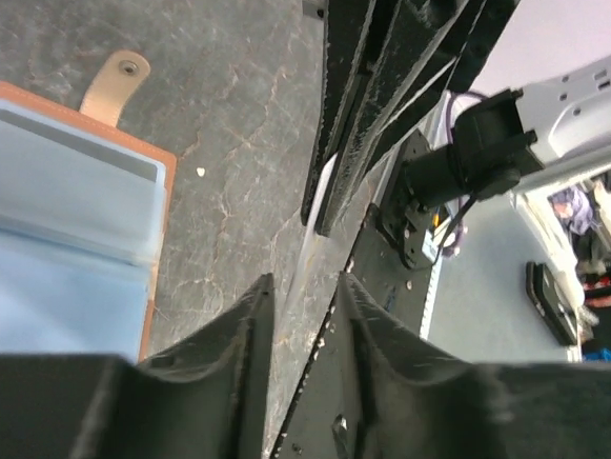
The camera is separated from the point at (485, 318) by 54 cm.
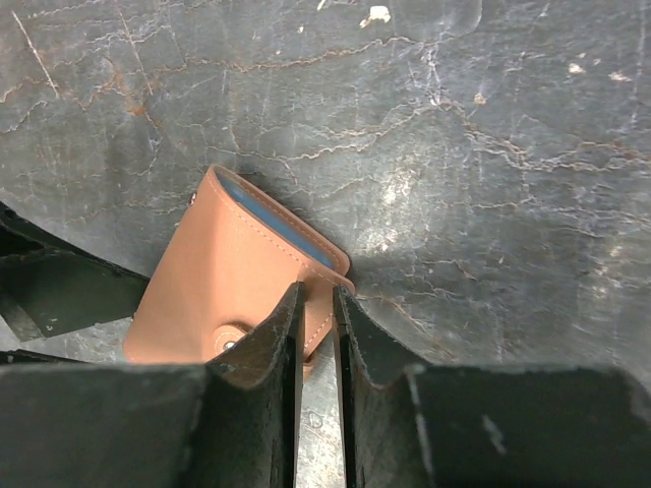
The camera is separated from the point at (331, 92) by 15 cm.
